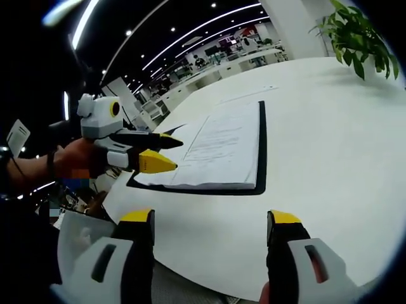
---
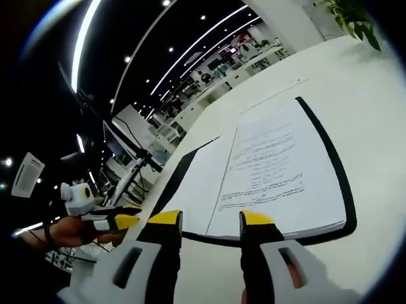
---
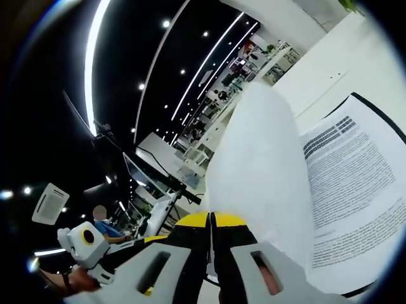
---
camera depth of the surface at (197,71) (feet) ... 14
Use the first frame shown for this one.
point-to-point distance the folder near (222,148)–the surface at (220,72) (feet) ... 8
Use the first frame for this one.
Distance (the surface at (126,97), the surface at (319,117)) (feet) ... 17
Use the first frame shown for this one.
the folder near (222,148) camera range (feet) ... 1
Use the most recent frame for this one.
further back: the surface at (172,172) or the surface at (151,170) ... surface at (172,172)
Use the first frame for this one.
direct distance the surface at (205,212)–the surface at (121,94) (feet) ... 17
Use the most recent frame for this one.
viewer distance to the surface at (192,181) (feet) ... 13
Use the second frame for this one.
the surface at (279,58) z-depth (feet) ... 11
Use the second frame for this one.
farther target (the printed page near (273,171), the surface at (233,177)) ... surface at (233,177)
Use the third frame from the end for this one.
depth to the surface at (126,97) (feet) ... 12
